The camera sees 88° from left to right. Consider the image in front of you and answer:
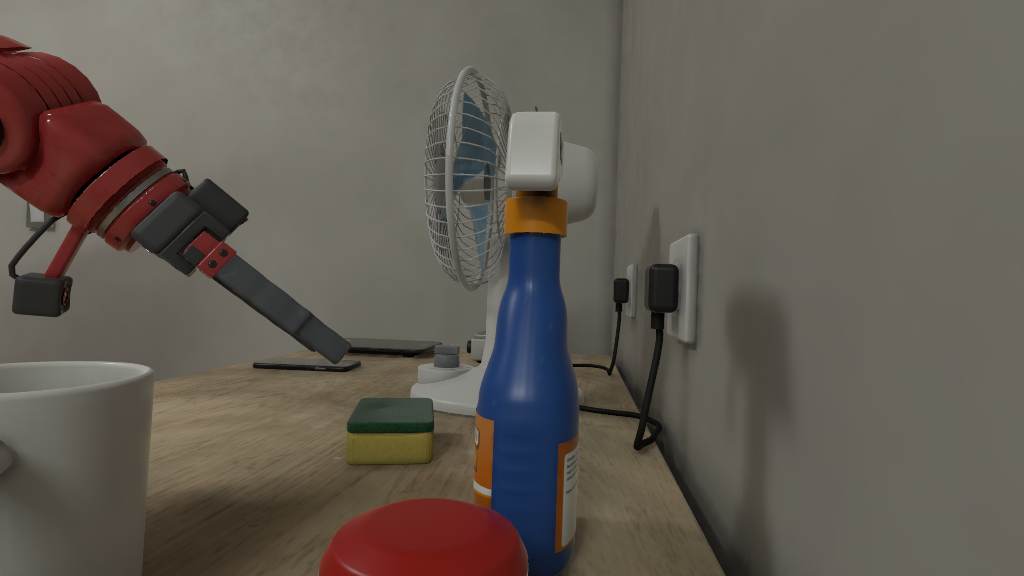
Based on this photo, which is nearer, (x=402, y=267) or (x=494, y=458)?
(x=494, y=458)

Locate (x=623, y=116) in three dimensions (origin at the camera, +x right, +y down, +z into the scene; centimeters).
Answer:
(25.5, -39.2, 121.9)

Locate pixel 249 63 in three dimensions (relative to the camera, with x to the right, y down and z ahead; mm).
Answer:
(-731, -625, 1486)

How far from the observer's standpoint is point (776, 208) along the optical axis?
24.9cm

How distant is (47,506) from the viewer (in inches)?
6.82

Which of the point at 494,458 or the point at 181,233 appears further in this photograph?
the point at 181,233

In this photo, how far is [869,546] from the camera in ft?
0.534

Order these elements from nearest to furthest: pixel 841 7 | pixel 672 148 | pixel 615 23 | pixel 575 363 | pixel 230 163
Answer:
pixel 841 7 < pixel 672 148 < pixel 575 363 < pixel 615 23 < pixel 230 163

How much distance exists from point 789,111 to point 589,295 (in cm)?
113.5

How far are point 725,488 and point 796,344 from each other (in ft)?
0.442

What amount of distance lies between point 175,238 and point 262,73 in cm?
136.3

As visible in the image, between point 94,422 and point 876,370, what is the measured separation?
256mm

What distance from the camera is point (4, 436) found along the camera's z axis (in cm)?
16.6

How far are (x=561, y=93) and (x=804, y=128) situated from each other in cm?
123.8

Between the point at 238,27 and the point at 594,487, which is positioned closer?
the point at 594,487

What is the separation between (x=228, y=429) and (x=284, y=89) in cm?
125.7

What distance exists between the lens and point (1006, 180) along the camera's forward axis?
0.115 metres

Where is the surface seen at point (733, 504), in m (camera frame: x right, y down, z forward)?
(0.124, 0.122, 0.300)

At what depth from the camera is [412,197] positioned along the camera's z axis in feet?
4.675

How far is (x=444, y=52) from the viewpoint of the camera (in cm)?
141.8

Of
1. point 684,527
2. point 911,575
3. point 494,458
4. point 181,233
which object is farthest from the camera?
point 181,233

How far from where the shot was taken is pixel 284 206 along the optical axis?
1.469m

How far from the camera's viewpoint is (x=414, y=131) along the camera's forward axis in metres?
1.426
